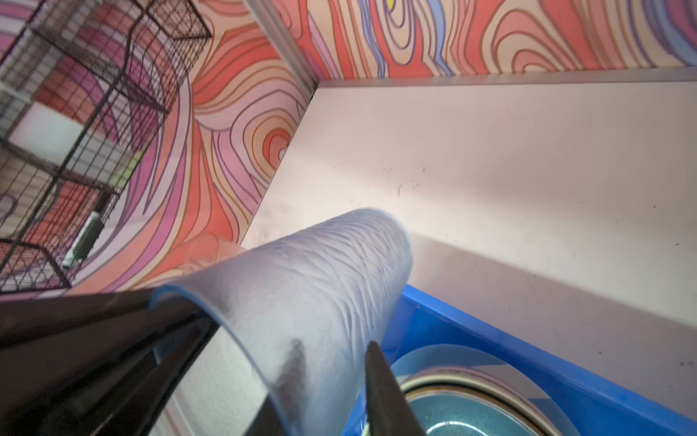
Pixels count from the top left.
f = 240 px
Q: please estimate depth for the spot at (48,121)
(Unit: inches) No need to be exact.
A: 10
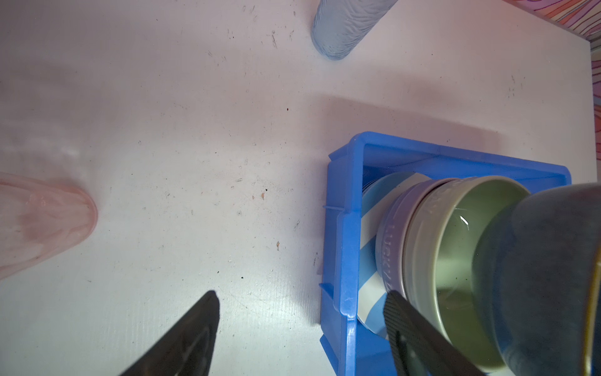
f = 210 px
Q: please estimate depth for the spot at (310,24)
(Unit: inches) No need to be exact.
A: 12
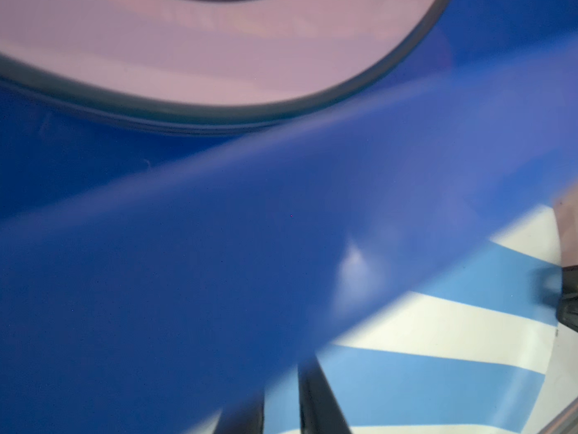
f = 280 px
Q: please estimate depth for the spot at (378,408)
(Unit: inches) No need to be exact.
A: 6
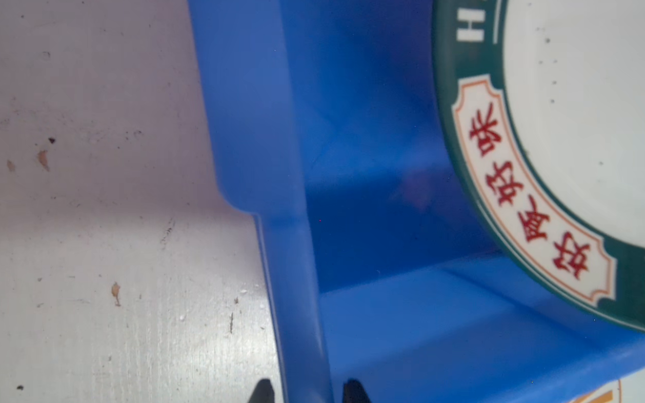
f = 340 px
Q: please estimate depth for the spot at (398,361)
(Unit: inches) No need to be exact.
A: 5
